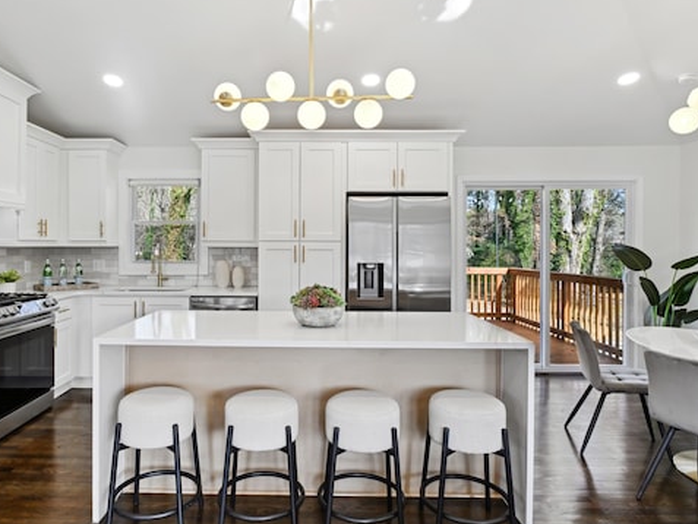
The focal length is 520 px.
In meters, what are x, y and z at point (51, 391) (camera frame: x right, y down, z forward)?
(-2.36, 1.03, 3.99)

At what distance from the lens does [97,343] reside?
2251 millimetres

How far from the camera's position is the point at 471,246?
5.49 metres

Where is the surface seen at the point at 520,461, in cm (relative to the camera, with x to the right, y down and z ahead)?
(81, 95, 260)

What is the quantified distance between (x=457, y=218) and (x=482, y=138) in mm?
826

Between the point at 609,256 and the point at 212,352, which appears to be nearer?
the point at 212,352

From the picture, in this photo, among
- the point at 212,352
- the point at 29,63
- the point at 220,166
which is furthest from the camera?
the point at 220,166

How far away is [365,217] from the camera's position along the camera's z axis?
4.50m

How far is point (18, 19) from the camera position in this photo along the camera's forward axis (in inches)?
135

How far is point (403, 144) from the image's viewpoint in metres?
4.67

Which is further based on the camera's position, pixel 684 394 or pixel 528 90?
pixel 528 90

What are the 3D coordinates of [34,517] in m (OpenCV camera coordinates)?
(-1.51, 1.22, 2.41)

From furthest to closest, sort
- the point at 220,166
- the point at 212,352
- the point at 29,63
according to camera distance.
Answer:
the point at 220,166 > the point at 29,63 > the point at 212,352

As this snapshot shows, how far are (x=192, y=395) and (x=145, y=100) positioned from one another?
2.94 meters

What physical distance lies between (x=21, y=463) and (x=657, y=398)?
11.8 ft

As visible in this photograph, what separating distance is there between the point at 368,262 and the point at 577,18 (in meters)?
2.35

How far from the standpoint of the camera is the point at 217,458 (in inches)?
108

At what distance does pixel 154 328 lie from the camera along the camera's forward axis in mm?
2511

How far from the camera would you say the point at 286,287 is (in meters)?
4.66

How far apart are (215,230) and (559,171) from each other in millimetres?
3492

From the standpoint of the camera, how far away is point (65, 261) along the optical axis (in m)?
5.09

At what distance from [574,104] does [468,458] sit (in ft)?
10.8
